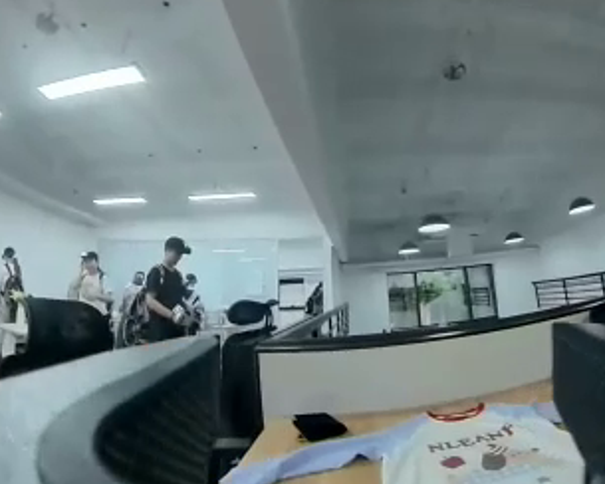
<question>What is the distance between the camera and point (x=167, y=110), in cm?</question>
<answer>Approx. 387.8 cm.</answer>
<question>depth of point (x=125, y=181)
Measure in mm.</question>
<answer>Approx. 5907 mm.</answer>
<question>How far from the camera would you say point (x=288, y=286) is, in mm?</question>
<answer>Approx. 5840 mm.</answer>
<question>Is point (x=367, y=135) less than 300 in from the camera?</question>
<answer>Yes.</answer>
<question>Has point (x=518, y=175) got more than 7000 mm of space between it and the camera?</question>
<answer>No.</answer>
